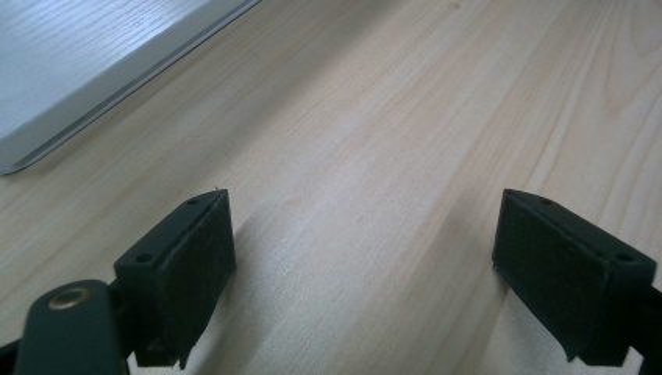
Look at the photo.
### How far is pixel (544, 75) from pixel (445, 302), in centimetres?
11.0 centimetres

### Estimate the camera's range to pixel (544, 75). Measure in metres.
0.144 metres

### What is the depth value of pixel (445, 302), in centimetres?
9.8 centimetres

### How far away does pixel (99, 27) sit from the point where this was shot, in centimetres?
13.1 centimetres

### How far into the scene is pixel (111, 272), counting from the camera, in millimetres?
99 millimetres

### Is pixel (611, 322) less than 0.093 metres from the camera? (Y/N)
Y

